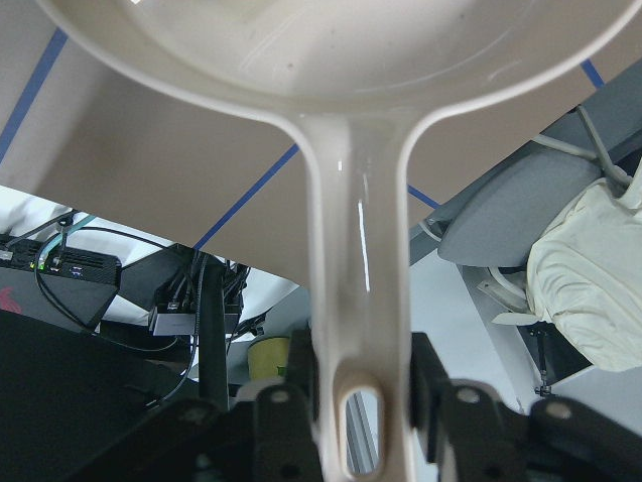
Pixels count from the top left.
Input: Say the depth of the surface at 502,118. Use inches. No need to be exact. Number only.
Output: 22
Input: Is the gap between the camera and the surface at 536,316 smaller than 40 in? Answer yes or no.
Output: no
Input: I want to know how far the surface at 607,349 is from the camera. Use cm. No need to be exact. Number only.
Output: 134
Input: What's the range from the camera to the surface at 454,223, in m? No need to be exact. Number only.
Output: 1.36
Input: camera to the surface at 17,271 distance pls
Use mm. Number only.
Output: 624
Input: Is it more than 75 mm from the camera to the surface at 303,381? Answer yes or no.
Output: yes
